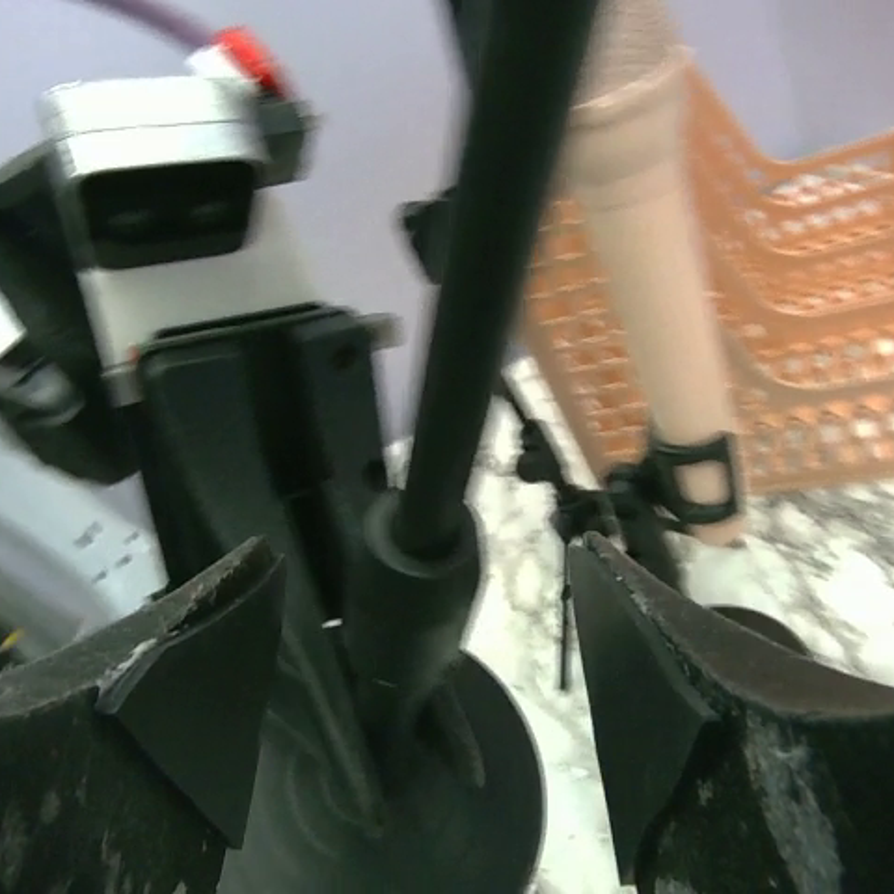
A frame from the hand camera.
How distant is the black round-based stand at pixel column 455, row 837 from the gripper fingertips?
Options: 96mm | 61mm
96mm
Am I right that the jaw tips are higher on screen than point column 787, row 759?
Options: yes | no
yes
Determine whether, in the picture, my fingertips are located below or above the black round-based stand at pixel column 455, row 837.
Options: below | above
above
